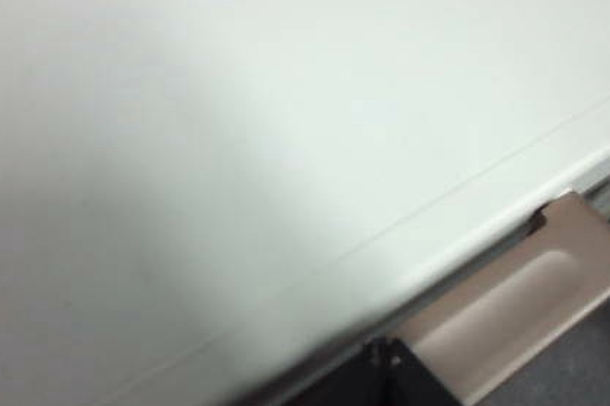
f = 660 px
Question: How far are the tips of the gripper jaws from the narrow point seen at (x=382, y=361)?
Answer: 0.3 in

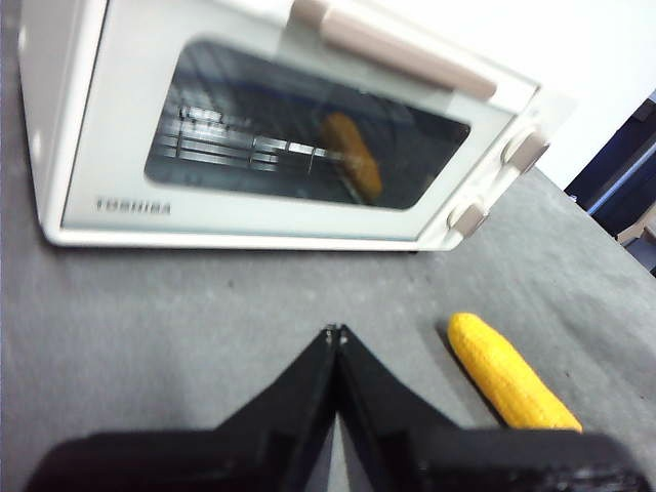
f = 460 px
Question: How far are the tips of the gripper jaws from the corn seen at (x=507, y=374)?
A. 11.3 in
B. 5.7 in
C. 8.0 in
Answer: A.

